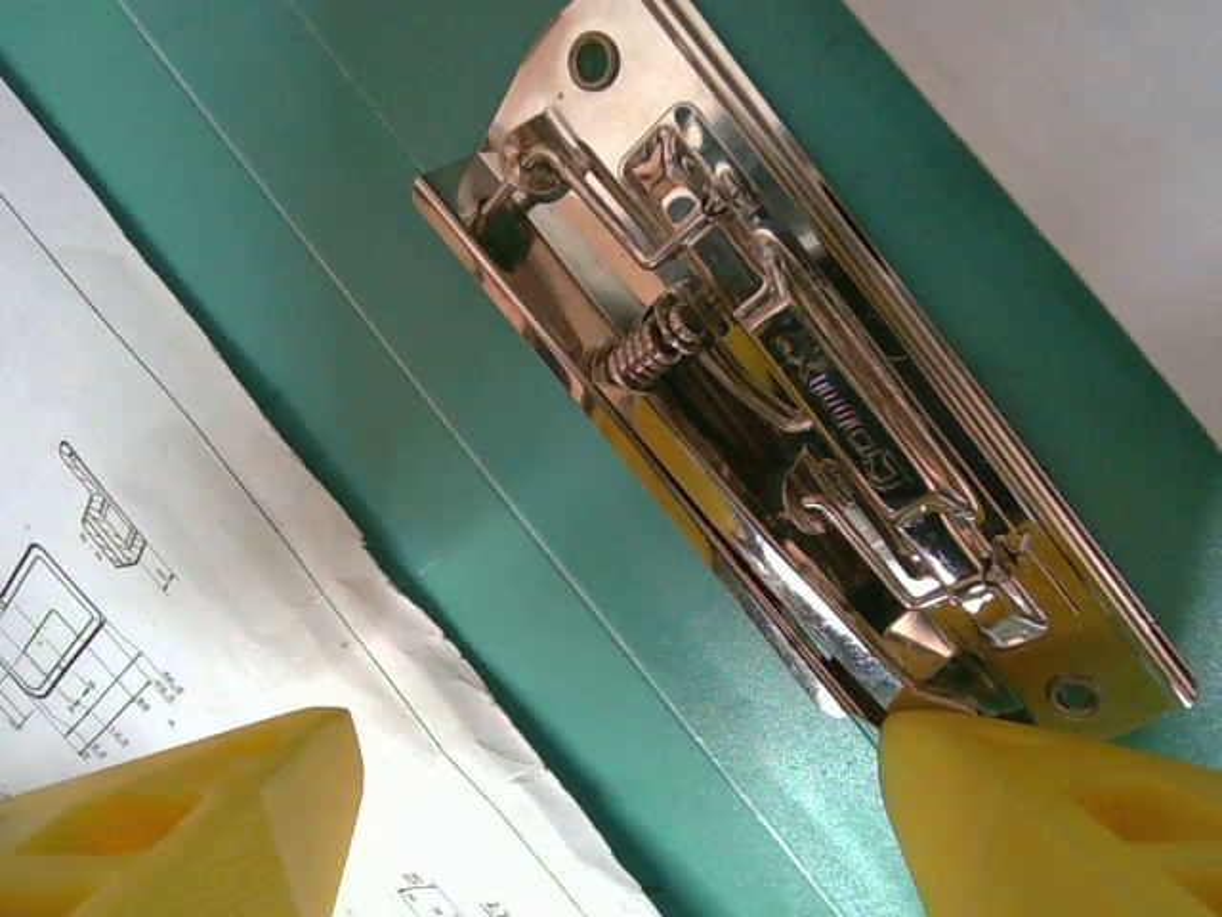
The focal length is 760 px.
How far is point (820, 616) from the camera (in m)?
0.089
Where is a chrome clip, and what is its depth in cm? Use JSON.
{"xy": [638, 211], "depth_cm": 8.2}
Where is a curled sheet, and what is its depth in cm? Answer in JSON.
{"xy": [193, 593], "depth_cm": 13.5}
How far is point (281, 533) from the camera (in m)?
0.122
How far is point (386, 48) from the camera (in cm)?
9.0
